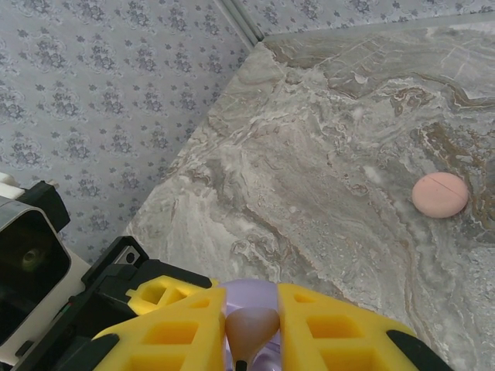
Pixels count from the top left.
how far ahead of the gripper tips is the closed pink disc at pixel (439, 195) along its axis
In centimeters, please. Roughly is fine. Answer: around 20cm
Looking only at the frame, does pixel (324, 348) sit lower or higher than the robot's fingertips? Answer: lower
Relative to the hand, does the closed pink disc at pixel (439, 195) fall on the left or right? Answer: right
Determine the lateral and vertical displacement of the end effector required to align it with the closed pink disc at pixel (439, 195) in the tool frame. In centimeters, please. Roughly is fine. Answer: right 19cm, down 7cm
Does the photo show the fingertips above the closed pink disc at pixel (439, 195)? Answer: no
